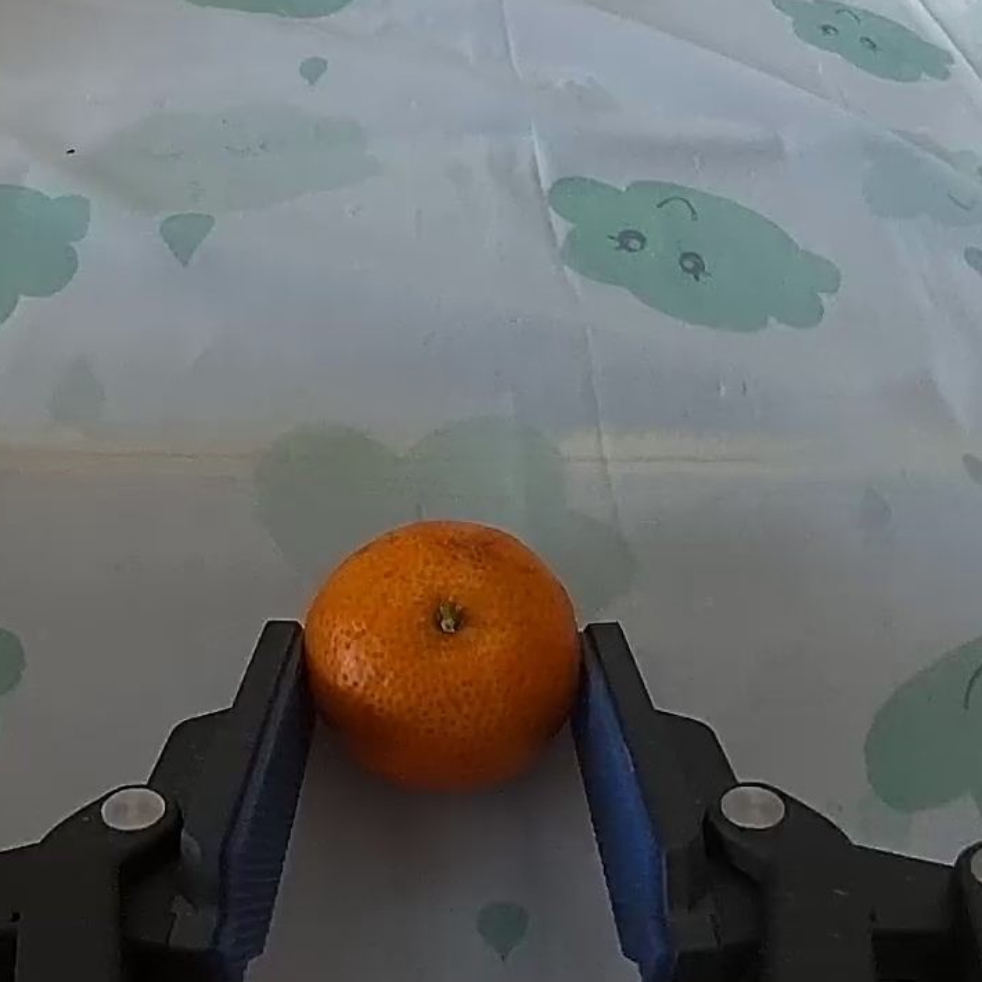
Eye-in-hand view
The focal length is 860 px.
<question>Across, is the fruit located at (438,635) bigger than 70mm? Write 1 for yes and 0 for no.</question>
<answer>0</answer>
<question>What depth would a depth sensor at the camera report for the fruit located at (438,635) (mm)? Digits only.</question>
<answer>102</answer>
